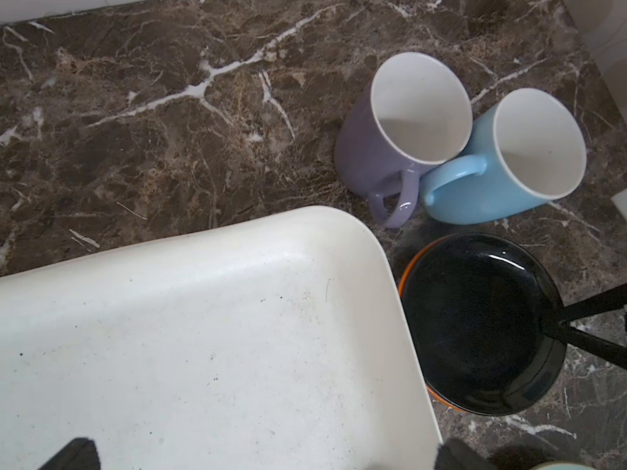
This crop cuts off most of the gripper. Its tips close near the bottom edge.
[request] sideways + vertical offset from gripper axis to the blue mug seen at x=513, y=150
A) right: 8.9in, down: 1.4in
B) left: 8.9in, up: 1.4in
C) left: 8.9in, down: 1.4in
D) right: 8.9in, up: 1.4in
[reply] D
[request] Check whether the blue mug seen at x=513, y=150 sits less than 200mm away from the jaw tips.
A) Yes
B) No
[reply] B
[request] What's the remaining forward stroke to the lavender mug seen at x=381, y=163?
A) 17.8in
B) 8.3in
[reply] B
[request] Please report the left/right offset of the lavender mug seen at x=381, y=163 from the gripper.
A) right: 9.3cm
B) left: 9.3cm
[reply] A
